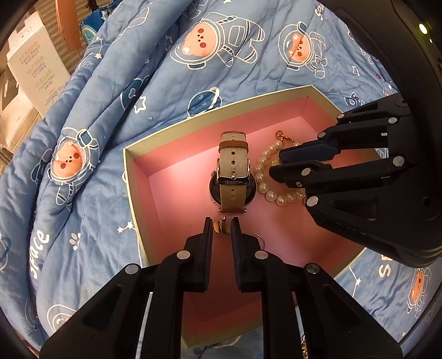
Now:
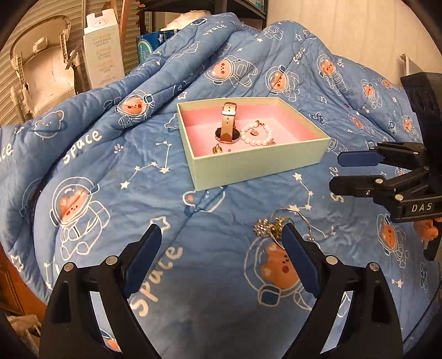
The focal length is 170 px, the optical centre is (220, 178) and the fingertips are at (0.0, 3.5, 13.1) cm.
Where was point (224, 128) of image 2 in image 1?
[228, 201]
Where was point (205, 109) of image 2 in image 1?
[181, 138]
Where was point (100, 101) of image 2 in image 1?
[24, 177]
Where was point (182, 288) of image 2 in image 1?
out of view
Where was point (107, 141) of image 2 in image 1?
[59, 235]
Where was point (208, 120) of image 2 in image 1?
[191, 151]
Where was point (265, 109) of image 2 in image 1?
[289, 108]
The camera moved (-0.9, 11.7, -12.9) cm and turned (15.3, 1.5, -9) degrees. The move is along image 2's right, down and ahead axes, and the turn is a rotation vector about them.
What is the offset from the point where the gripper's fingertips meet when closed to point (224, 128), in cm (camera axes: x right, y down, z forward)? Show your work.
In image 1: (228, 201)
Lens distortion: small
With the camera's turn undone = (228, 201) rotated by (-15.3, -1.5, 9) degrees = (216, 251)
Disparity in y = 251 − 128 = 123 px
Pixels from centre = 251 − 178 = 73 px
Depth = (focal length × move down − pixels from centre × move ahead) / disparity = (170 × 11.7 − 73 × (-12.9)) / 123 = (1989 − (-941.7)) / 123 = 2930.7 / 123 = 23.8 cm
Right of the camera ≈ 0.6 cm
Down from the camera ≈ -7.2 cm
Offset = (right, down, depth) − fingertips = (0.6, -7.2, 23.8) − (0.0, 3.5, 13.1) = (0.6, -10.7, 10.7) cm
Between the fingers? no
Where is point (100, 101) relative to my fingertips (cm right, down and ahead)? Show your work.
In image 1: (24, 177)
Lens distortion: too large to triangulate
Depth by eye ≈ 21.0 cm
Right of the camera ≈ -19.9 cm
Down from the camera ≈ -12.8 cm
Offset = (right, down, depth) − fingertips = (-19.9, -12.8, 21.0) − (0.0, 3.5, 13.1) = (-19.9, -16.3, 7.9) cm
Between the fingers? no
